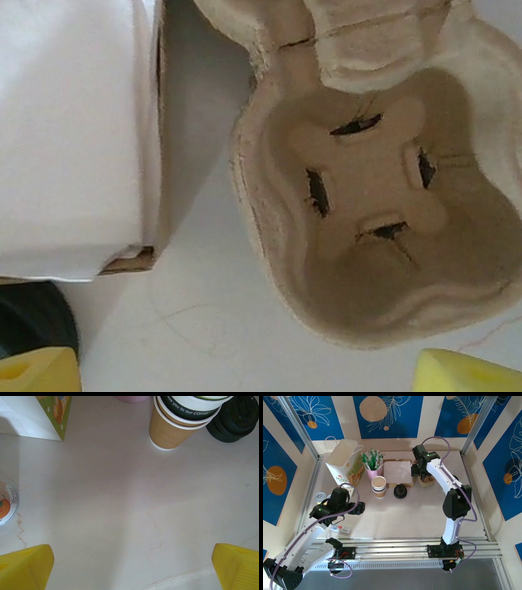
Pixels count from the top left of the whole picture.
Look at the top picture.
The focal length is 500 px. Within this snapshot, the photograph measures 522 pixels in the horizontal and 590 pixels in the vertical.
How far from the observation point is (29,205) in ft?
0.666

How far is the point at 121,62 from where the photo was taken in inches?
7.82

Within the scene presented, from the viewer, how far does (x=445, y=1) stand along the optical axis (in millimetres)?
164

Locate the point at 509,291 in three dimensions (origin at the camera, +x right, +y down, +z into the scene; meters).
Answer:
(0.085, 0.033, 0.172)

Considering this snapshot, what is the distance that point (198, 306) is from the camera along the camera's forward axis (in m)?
0.244

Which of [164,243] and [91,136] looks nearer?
[91,136]

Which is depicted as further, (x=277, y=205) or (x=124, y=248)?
(x=124, y=248)

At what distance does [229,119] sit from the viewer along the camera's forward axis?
0.239 metres

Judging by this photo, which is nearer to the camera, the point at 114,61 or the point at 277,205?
the point at 277,205

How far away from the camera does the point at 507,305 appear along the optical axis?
17.3 cm

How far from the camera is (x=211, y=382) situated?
0.810 ft

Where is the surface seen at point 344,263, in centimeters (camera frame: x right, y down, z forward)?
(3.3, 2.7, 19.8)

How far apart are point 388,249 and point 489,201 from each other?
0.135 feet

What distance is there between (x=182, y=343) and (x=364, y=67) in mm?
158

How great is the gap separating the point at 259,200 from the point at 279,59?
1.84 inches

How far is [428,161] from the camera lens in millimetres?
201

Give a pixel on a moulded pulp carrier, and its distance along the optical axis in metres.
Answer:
[394,196], 0.206 metres

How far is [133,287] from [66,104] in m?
0.093
